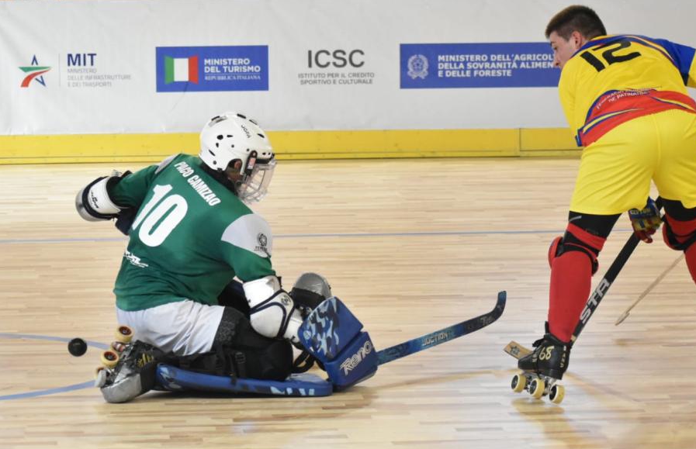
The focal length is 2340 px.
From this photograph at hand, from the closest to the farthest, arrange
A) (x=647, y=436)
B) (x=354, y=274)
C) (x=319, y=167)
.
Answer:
(x=647, y=436) < (x=354, y=274) < (x=319, y=167)

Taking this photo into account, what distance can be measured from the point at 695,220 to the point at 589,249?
0.72m

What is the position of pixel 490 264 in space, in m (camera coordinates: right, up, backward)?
(0.90, -0.25, -14.69)

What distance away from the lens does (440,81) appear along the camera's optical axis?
2745cm

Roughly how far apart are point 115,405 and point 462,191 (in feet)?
44.8

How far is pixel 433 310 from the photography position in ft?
39.4

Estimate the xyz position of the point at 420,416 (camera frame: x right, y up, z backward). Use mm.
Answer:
(258, -680, -8282)

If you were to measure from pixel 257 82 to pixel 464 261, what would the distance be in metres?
12.4

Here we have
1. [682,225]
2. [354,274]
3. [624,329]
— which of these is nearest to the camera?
[682,225]

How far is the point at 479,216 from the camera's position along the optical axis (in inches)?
744

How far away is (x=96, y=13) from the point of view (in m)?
26.9

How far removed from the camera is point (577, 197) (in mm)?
8722

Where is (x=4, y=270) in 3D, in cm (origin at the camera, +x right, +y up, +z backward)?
(-215, -29, -1460)

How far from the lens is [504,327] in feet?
36.6

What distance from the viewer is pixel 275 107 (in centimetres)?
2713

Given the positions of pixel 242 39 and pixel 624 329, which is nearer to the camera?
pixel 624 329

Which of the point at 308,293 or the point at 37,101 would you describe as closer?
the point at 308,293

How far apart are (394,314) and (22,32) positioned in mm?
15663

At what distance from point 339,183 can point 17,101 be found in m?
5.06

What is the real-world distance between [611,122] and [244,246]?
56.1 inches

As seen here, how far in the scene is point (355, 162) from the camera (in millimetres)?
27170

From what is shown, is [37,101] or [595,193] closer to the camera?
[595,193]

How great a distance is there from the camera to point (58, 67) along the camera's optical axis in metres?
26.8
